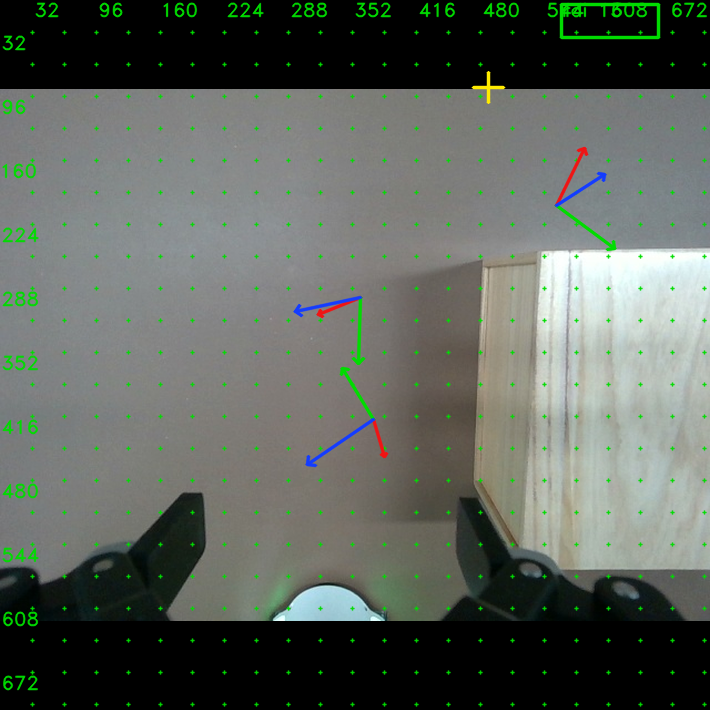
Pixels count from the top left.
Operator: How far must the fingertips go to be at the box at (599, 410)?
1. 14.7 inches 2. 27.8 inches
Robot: 1. 14.7 inches
